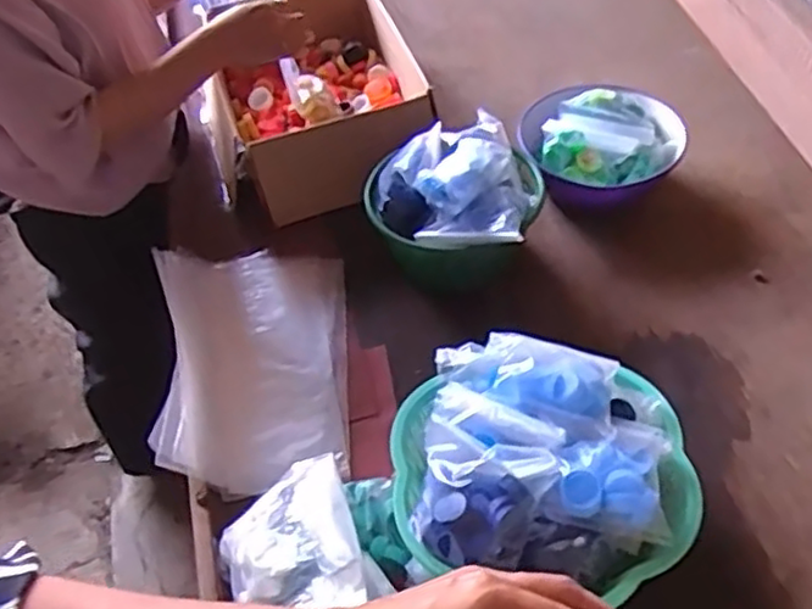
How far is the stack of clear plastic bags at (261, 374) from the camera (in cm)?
84.5
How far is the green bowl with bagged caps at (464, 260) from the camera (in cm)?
91.9
